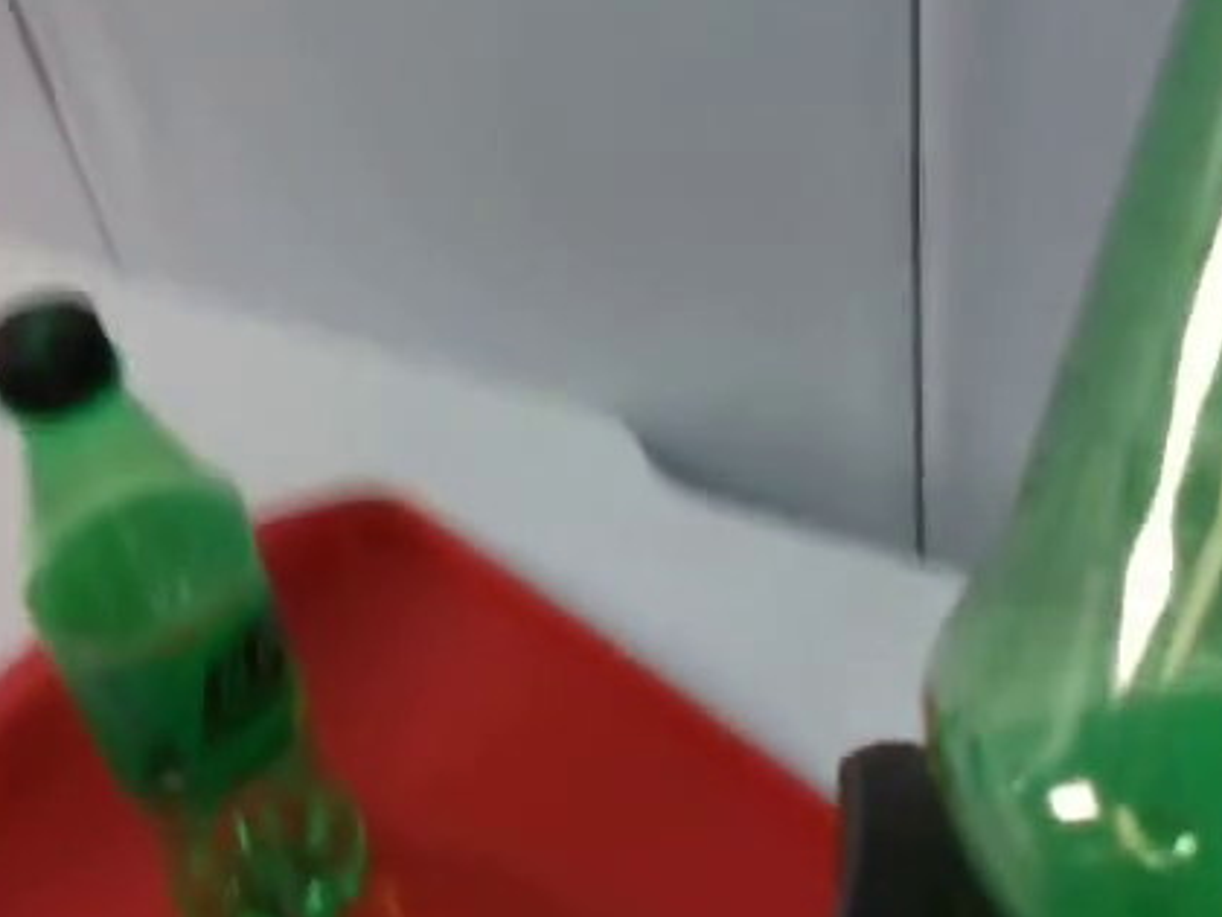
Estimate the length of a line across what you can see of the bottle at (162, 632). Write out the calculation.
Physical size ≈ 5.8 cm
Endpoints: (60, 670), (270, 592)
Apparent size = √((270 − 60)² + (670 − 592)²) = 224 px
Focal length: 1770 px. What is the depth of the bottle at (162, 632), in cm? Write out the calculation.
Distance = focal length × physical size / apparent size = 1770 × 5.8 / 224 = 45.8 cm
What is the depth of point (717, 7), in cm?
57.3
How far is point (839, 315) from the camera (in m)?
0.641
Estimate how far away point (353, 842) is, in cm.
57.2
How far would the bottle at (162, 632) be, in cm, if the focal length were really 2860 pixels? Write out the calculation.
Distance = focal length × physical size / apparent size = 2860 × 5.8 / 224 = 74.1 cm
